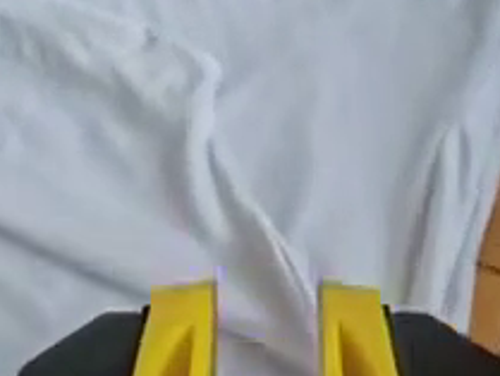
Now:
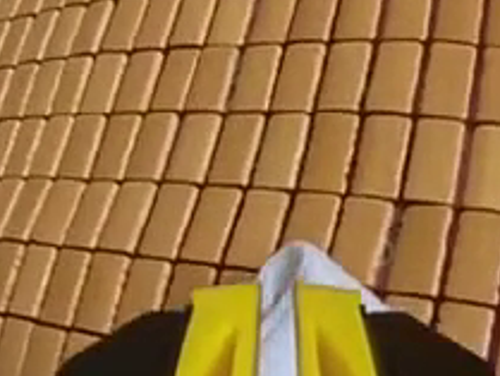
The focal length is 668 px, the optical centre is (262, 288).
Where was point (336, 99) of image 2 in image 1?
out of view
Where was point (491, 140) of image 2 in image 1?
out of view
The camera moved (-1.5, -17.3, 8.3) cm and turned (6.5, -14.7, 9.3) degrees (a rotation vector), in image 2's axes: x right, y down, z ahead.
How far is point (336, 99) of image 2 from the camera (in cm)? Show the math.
Match in image 1: out of view, so can't triangulate
Depth by eye ≈ 29.2 cm
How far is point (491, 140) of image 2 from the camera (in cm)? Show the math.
Match in image 1: out of view, so can't triangulate
Depth by eye ≈ 25.7 cm
